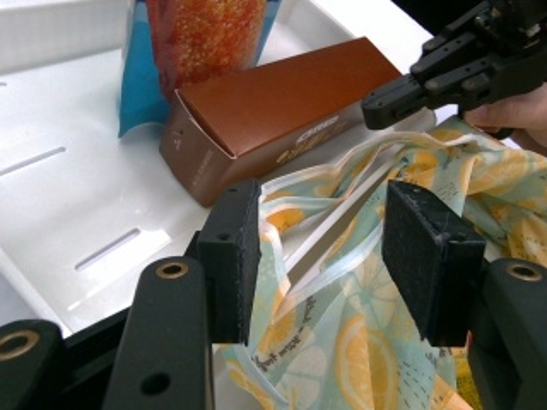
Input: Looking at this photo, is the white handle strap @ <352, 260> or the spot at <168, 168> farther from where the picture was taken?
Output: The spot at <168, 168>.
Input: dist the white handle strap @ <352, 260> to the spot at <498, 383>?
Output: 11.6 cm.
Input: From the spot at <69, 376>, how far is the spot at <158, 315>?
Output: 1.9 cm.
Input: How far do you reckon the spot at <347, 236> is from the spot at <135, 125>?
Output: 14.6 cm.
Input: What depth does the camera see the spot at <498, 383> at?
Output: 6.4 cm.
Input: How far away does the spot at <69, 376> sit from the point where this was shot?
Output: 6.4 cm.
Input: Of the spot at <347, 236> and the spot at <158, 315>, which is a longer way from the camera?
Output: The spot at <347, 236>.
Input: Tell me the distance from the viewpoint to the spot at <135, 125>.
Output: 23.2 cm.
